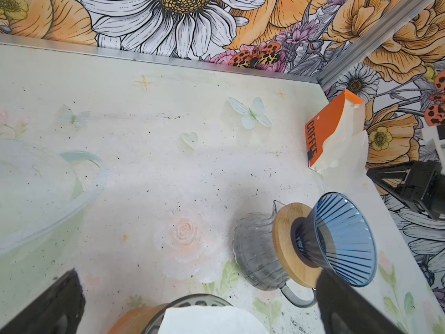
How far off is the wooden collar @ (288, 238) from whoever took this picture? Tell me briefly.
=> Somewhere near 32.5 cm.
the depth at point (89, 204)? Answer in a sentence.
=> I'd estimate 31.7 cm.
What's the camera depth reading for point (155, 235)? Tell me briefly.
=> Around 34.7 cm.
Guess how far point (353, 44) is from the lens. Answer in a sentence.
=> I'd estimate 72.7 cm.
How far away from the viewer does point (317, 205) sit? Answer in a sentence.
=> Point (317, 205) sits about 28.7 cm away.
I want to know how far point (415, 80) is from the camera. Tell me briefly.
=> About 65.6 cm.
